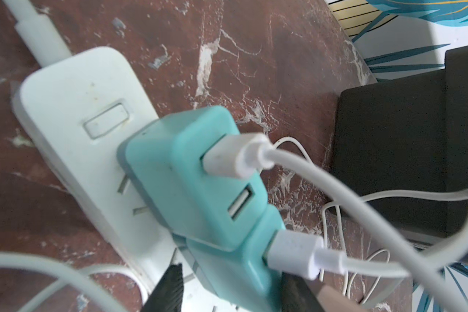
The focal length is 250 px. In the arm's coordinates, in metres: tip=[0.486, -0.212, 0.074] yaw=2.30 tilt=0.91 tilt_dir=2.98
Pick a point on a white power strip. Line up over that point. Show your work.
White power strip: pixel (75, 104)
Going straight down, the gripper lands at: (228, 274)
Error right in the image ≈ -0.045 m
Error up in the image ≈ 0.060 m
Image right, in the arm's axes = (cos(yaw), sin(yaw)) = (cos(2.30), sin(2.30)) = (-0.666, 0.746)
Image up, in the arm's axes = (-sin(yaw), cos(yaw)) = (-0.746, -0.666)
Move = error right × image right + error up × image up = -0.045 × (-0.666, 0.746) + 0.060 × (-0.746, -0.666) = (-0.015, -0.074) m
Goal = tip + move = (0.486, -0.212) + (-0.015, -0.074) = (0.471, -0.286) m
Distance to move = √((-0.015)² + (-0.074)²) = 0.076 m
Lined up to begin with (within 0.02 m)? 0.076 ≥ 0.02, so no
